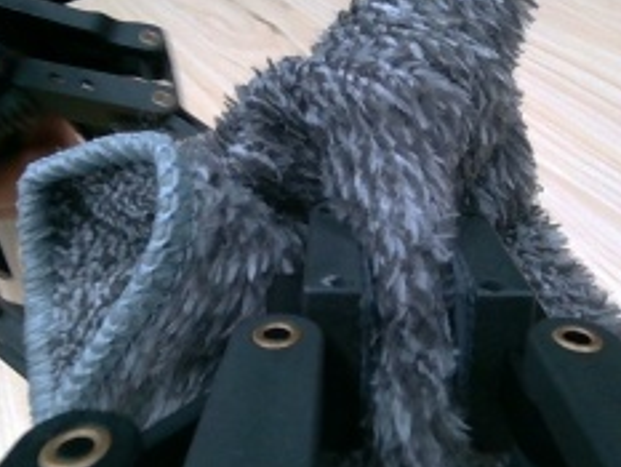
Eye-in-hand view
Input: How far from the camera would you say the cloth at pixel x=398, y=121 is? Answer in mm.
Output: roughly 85 mm
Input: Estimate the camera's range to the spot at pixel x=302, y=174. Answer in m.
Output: roughly 0.091 m
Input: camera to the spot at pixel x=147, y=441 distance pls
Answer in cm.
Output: roughly 6.7 cm
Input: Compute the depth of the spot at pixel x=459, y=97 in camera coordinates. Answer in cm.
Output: roughly 8.6 cm
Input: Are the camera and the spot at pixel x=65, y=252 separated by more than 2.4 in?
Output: yes
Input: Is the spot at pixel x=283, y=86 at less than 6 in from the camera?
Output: yes
